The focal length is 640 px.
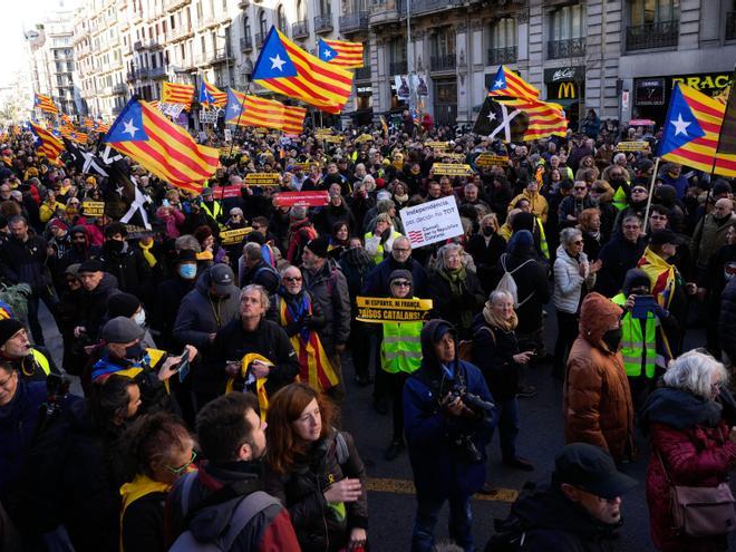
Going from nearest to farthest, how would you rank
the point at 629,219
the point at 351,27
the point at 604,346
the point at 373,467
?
the point at 604,346 < the point at 373,467 < the point at 629,219 < the point at 351,27

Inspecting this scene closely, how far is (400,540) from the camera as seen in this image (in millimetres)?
4137

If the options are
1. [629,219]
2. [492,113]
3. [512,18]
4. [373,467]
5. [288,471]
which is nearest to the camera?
[288,471]

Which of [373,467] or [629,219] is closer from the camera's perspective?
[373,467]

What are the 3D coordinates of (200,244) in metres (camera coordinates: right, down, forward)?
(-1.78, -0.33, 6.77)

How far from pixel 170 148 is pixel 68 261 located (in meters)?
1.77

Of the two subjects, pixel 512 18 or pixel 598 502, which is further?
pixel 512 18

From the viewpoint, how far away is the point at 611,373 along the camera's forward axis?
3.78 m

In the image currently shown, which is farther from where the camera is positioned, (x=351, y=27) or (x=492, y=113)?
(x=351, y=27)

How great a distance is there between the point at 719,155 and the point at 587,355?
2974 millimetres

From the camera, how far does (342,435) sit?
286cm

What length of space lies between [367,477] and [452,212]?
303cm

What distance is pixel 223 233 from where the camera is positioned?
768 cm

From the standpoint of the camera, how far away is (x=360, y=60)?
1393 centimetres

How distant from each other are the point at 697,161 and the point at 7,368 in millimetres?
6338

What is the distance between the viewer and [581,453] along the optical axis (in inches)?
90.0

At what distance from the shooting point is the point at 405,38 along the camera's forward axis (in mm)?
39407

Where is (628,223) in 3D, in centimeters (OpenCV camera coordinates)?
(240, -48, 589)

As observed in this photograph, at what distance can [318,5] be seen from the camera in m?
46.3

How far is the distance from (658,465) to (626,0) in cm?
2632

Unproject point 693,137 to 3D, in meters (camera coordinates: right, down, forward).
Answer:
(3.33, -1.42, 6.54)

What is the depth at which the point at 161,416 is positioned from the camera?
2588 mm

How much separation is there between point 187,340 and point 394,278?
5.48ft
